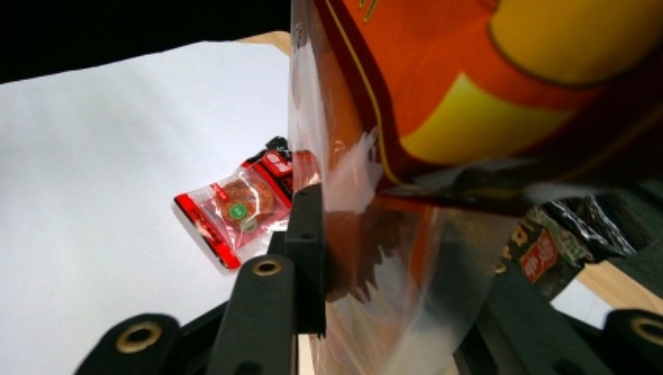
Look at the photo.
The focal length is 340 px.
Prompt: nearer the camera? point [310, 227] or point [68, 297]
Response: Point [310, 227].

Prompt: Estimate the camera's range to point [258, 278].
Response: 6.9 cm.

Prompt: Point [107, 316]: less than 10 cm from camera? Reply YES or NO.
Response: NO.

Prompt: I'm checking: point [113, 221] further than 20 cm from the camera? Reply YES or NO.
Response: YES.

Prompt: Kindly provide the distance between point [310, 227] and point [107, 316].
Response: 29.5 cm.

